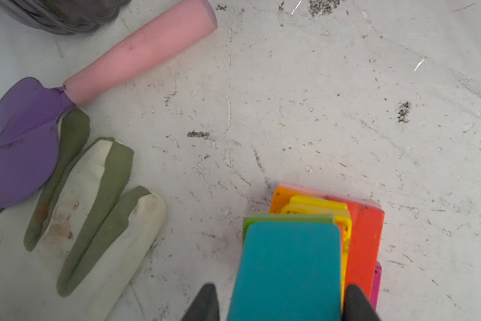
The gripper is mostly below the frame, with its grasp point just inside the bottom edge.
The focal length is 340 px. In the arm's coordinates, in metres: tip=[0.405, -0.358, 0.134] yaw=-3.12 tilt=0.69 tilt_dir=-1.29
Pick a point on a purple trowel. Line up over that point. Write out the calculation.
Purple trowel: pixel (17, 149)
Going straight down, the gripper lands at: (280, 308)
Gap right in the image ≈ -0.183 m
Gap up in the image ≈ 0.053 m
Image right, in the arm's axes = (cos(yaw), sin(yaw)) = (cos(-3.12), sin(-3.12)) = (-1.000, -0.022)
Image up, in the arm's axes = (-sin(yaw), cos(yaw)) = (0.022, -1.000)
Move = gap right · image right + gap up · image up = -0.183 · (-1.000, -0.022) + 0.053 · (0.022, -1.000) = (0.184, -0.049) m
New position = tip + move = (0.405, -0.358) + (0.184, -0.049) = (0.589, -0.407) m
Distance to move = √(0.184² + (-0.049)²) = 0.190 m
Lined up before moving (within 0.02 m)? 0.190 ≥ 0.02, so no
